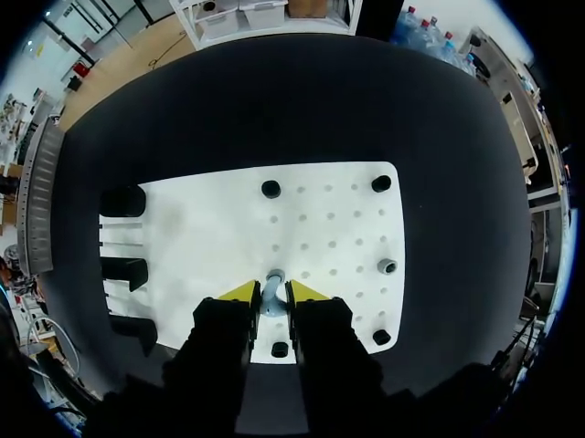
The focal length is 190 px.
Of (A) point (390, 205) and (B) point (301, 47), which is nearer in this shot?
(A) point (390, 205)

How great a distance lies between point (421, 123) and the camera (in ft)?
0.45

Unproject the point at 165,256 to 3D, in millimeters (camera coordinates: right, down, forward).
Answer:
(-94, 36, 136)

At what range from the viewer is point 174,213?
0.457ft

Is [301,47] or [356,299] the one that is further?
[301,47]

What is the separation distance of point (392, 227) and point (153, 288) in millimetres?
204

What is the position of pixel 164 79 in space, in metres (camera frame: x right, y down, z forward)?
(-0.147, -0.168, 0.167)

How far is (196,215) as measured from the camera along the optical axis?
0.14 metres

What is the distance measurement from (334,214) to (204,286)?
0.360 ft

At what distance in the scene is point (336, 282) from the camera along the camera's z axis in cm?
12.6

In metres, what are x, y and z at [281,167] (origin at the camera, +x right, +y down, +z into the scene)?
(0.000, -0.033, 0.137)

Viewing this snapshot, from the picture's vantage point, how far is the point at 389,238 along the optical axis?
126 millimetres

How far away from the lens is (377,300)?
12.2 centimetres

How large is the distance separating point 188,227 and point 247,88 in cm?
13.6

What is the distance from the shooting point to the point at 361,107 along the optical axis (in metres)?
0.14

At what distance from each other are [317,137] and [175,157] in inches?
4.87

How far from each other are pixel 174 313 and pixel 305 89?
22.9 centimetres

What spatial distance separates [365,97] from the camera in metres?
0.14

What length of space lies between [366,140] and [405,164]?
0.04m

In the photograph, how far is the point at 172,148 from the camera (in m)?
0.15
